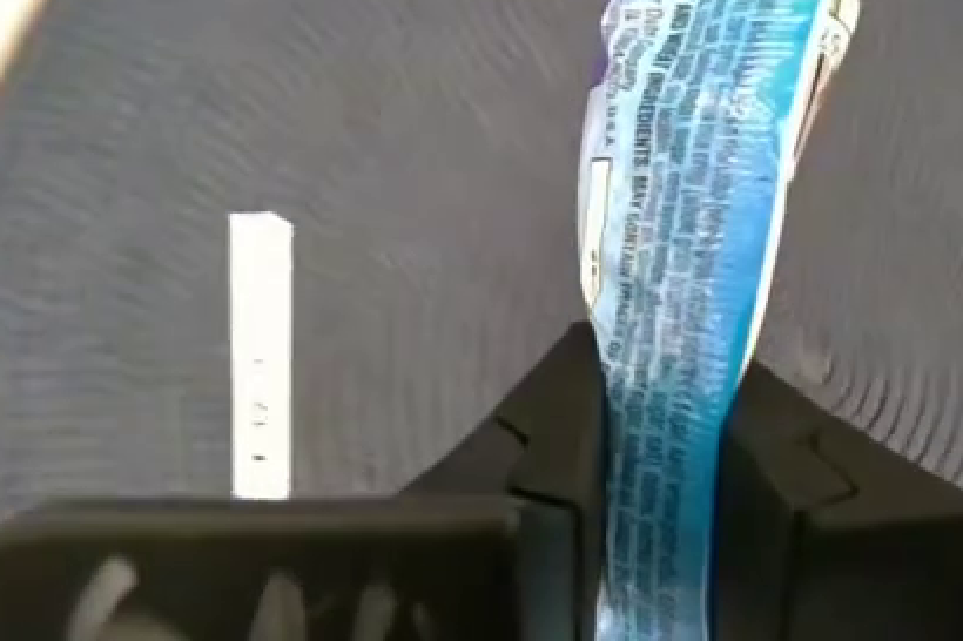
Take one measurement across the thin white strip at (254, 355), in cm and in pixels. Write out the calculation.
True size ≈ 1.3 cm
Endpoints: (231, 355), (292, 355)
Apparent size = 292 - 231 = 61 px
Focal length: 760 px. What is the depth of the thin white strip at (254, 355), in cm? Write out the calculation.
Distance = focal length · true size / apparent size = 760 · 1.3 / 61 = 16.2 cm
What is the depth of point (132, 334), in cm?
16.2
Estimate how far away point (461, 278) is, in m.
0.174
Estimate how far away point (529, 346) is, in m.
0.175
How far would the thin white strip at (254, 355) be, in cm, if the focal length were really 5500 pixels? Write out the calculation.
Distance = focal length · true size / apparent size = 5500 · 1.3 / 61 = 117.2 cm
